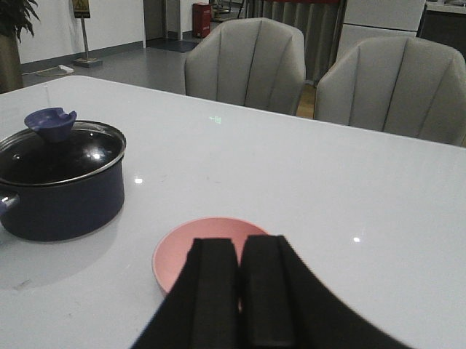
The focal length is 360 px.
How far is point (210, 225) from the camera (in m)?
0.432
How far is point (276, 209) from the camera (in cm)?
55.2
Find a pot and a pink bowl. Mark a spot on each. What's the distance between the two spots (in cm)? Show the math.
Pot: at (62, 190), depth: about 42.3 cm
Pink bowl: at (169, 258), depth: about 38.3 cm
Gap in the image plane: about 14.9 cm
Depth gap = 42.3 - 38.3 = 4.0 cm
Total distance = sqrt(gap in the image plane^2 + depth gap^2) = sqrt(14.9^2 + 4.0^2) = 15.4 cm
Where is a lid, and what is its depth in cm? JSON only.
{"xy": [33, 160], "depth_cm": 46.8}
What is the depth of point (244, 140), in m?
0.772
